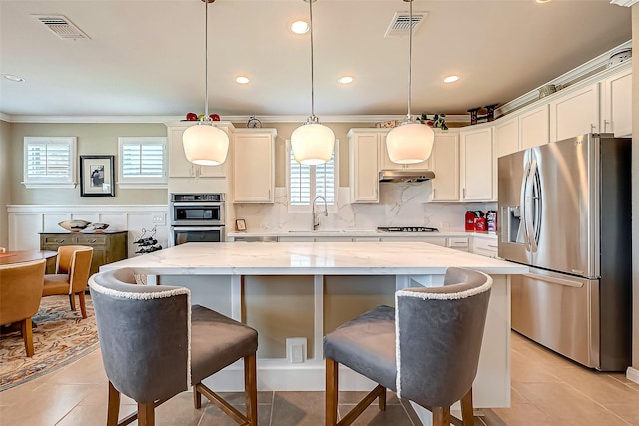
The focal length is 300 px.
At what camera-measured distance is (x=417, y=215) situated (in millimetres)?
4344

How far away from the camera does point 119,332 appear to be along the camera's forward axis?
40.2 inches

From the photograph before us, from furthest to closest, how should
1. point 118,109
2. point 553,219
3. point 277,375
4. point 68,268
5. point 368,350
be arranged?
point 118,109, point 68,268, point 553,219, point 277,375, point 368,350

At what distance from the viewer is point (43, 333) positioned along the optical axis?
2.78m

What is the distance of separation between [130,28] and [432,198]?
12.2 feet

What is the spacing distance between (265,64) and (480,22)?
1820 millimetres

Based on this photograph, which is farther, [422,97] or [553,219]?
[422,97]

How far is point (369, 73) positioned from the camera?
9.89 feet

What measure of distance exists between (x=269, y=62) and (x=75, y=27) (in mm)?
1478

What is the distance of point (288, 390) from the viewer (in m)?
1.86

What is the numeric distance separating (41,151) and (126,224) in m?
1.64

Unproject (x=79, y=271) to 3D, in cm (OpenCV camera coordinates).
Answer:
(-247, 60, 307)

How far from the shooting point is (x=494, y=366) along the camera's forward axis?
5.20 feet

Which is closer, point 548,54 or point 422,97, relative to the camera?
point 548,54

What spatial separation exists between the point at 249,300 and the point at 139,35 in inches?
88.7

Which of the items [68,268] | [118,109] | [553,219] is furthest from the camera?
[118,109]

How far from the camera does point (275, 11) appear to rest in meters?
2.09

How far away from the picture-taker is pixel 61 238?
397 cm

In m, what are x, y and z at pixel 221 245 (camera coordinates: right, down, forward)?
(-0.76, 0.26, 2.32)

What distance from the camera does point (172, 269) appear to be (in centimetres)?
140

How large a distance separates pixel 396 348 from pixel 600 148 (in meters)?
2.22

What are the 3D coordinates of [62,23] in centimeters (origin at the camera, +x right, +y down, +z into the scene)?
(-191, -141, 222)
